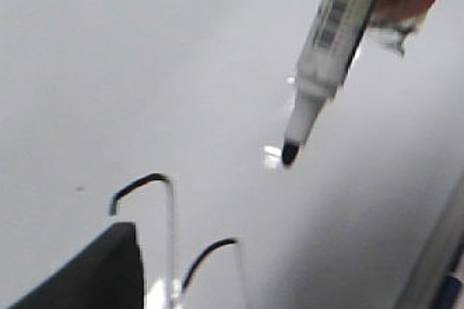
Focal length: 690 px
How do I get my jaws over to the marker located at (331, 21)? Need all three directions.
right 0.003 m / up 0.022 m / forward 0.078 m
